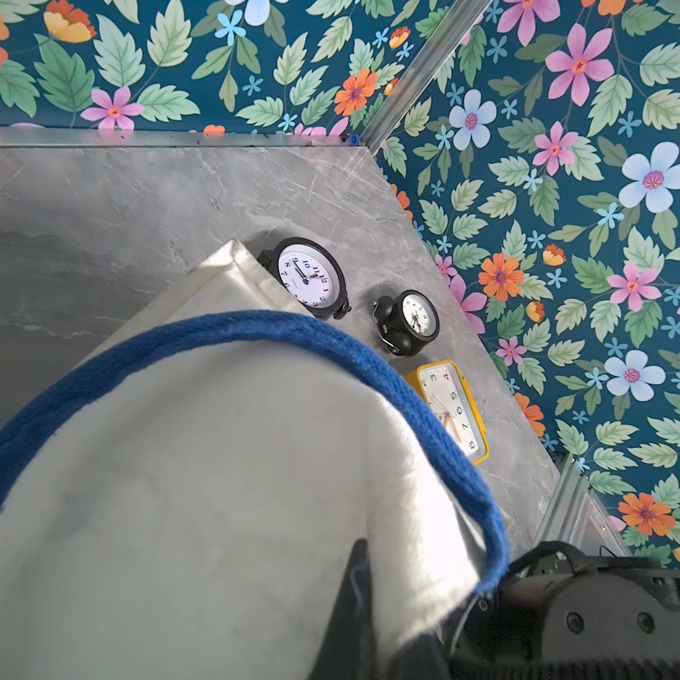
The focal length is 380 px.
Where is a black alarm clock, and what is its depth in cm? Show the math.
Location: (404, 317)
Edges: (398, 295), (417, 352)
Size in the image = √((417 - 398)² + (352 - 295)²) = 60 px
Physical size ≈ 8.3 cm
Distance from the camera = focal length × physical size / size in the image = 380 × 8.3 / 60 = 52.6 cm
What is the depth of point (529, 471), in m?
0.658
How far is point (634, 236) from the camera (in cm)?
57.5
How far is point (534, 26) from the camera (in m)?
0.563
